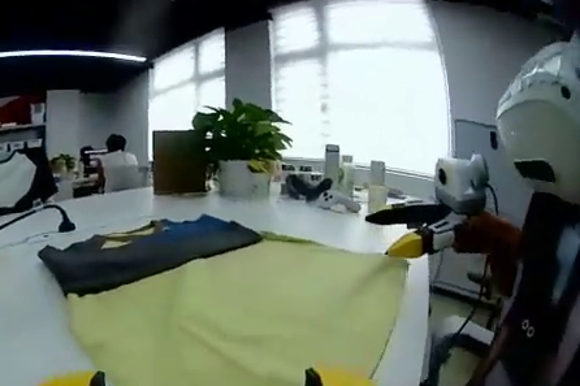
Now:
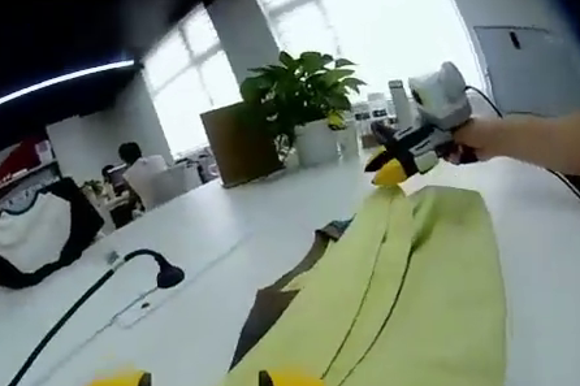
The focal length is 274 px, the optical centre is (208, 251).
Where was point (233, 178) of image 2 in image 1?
[164, 188]
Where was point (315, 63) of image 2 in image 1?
[257, 114]
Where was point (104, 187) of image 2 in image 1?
[76, 165]
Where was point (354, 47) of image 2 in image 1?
[339, 110]
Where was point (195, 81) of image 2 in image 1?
[191, 96]
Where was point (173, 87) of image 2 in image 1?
[171, 95]
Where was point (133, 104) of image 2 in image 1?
[132, 98]
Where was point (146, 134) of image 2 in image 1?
[133, 129]
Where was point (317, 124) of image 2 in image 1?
[239, 163]
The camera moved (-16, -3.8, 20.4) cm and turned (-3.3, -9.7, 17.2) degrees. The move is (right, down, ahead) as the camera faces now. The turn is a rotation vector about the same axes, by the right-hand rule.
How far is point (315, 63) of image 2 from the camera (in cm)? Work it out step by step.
In image 1: (257, 114)
Lens distortion: too large to triangulate
Estimated depth ≈ 61.2 cm
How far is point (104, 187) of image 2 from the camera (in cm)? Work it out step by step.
In image 1: (76, 165)
Lens distortion: too large to triangulate
Estimated depth ≈ 304.5 cm
